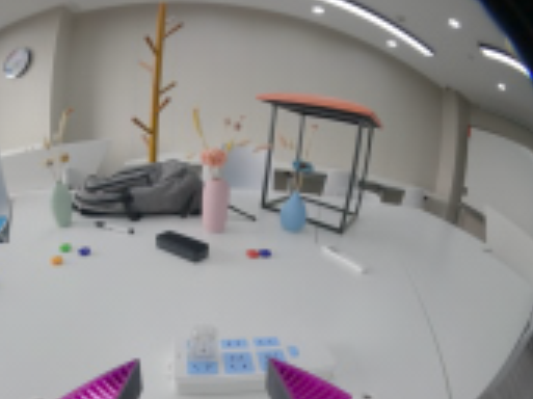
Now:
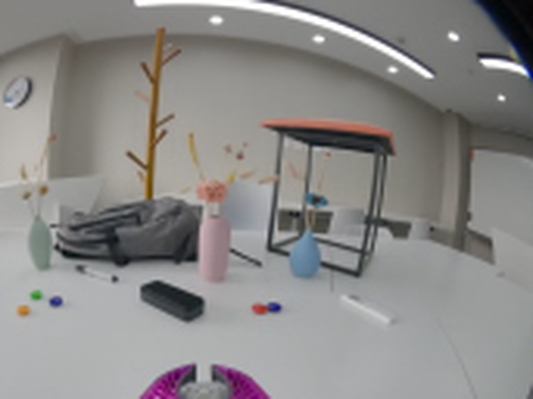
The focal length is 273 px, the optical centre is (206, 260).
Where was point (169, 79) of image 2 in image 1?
[171, 49]
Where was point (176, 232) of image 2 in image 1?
[182, 190]
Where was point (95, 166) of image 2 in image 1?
[97, 130]
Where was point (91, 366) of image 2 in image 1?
[124, 296]
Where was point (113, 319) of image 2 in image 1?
[136, 262]
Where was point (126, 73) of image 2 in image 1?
[126, 40]
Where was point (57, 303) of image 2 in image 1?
[86, 253]
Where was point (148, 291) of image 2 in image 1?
[162, 239]
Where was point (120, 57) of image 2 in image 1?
[119, 26]
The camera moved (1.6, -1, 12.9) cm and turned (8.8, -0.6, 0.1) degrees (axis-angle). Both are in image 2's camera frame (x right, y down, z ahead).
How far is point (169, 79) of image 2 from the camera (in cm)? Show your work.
Match in image 1: (171, 49)
Lens distortion: too large to triangulate
Depth by eye ~ 240.8 cm
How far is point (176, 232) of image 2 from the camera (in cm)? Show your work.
Match in image 1: (182, 190)
Lens distortion: small
Without the rotation = (182, 190) rotated by (-8.8, 0.6, -0.1) degrees = (185, 233)
Shift in x = 185 - 176 = 9 px, too small to triangulate
Depth by eye ~ 78.0 cm
